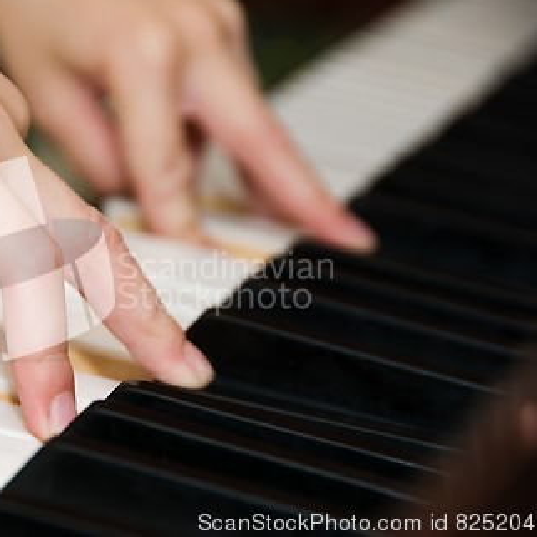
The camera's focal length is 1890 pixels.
Question: The black piano key seen at (x=246, y=460) — how wide is it in reality?
Answer: The real width of the black piano key seen at (x=246, y=460) is roughly 1.2 centimeters.

Question: What's the depth of the black piano key seen at (x=246, y=460) in this frame?
Answer: The photo places the black piano key seen at (x=246, y=460) at a depth of 41.0 centimeters.

